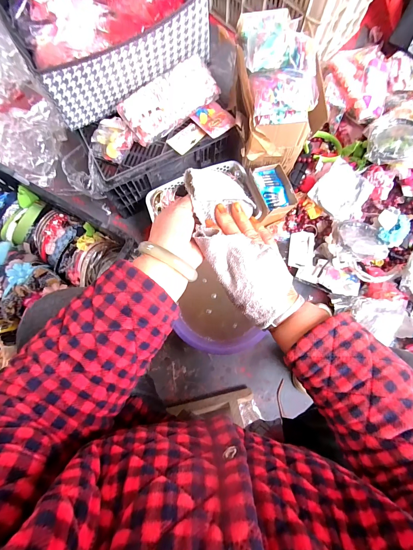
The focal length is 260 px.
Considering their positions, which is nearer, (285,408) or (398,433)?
(398,433)

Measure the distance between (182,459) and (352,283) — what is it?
67.6cm

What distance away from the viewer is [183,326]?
0.694 metres

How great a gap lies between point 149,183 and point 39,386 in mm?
611

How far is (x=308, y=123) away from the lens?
2.003ft

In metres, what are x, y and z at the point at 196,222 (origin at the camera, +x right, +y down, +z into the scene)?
(-0.011, -0.062, 0.313)

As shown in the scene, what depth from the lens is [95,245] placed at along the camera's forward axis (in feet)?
2.207

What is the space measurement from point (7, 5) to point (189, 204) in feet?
2.394

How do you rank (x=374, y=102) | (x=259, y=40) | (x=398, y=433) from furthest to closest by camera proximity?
(x=374, y=102) → (x=259, y=40) → (x=398, y=433)

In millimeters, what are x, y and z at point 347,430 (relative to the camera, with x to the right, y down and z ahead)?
(141, 156, 265)

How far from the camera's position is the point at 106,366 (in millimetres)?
257

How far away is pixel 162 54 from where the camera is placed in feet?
1.951

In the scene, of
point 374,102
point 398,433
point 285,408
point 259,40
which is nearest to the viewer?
point 398,433

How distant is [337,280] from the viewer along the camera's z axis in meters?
0.736

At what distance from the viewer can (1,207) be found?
0.661 m

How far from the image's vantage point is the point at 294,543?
164 mm

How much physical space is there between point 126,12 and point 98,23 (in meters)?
0.072

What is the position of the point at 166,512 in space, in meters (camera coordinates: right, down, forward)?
(-0.025, 0.148, 0.166)

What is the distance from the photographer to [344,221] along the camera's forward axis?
2.562ft

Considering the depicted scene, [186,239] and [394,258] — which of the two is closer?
[186,239]

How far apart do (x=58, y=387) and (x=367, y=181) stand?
0.914m

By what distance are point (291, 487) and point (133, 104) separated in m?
0.724

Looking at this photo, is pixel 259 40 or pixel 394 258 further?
pixel 394 258
